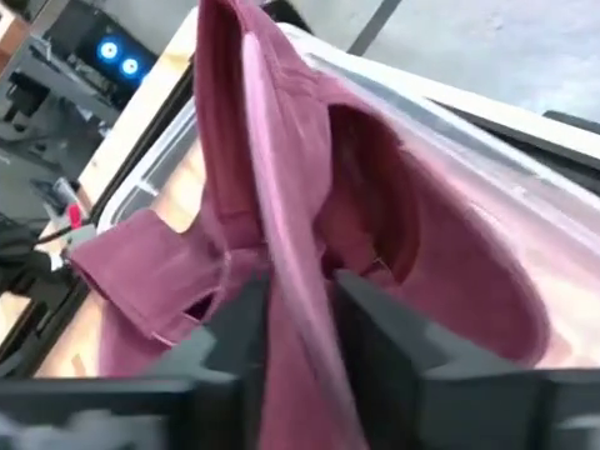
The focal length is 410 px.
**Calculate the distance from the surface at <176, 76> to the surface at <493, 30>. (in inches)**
I get 43.8 inches.

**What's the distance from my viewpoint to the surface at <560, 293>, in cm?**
25.7 centimetres from the camera.

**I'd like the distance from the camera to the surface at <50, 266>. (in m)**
Looks like 0.471 metres.

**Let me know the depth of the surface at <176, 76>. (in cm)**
About 53.6 centimetres.

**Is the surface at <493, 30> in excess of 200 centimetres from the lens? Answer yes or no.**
no

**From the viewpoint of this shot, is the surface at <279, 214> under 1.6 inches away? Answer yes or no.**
no

